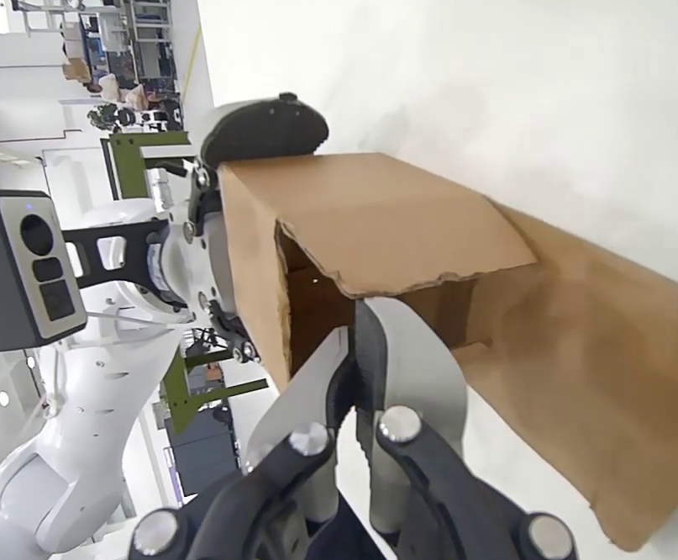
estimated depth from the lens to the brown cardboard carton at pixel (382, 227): 0.128 meters
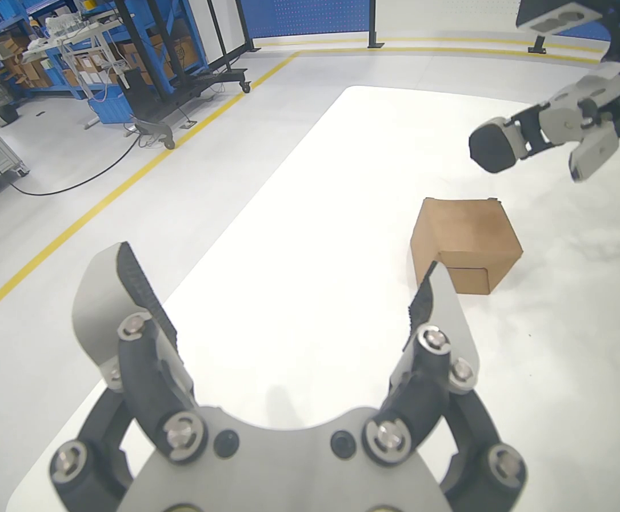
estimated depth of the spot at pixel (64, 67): 2.741 meters
